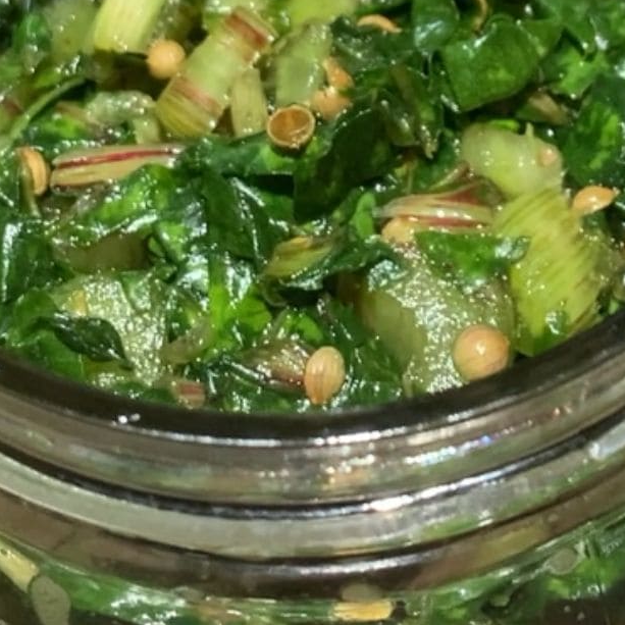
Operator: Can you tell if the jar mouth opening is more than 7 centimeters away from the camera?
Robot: Yes.
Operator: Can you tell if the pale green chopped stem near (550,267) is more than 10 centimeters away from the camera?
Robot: Yes.
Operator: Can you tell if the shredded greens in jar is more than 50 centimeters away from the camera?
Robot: No.
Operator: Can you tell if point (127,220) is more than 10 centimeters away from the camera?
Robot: Yes.
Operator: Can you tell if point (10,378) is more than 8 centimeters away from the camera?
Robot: Yes.
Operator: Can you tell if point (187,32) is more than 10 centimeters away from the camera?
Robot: Yes.
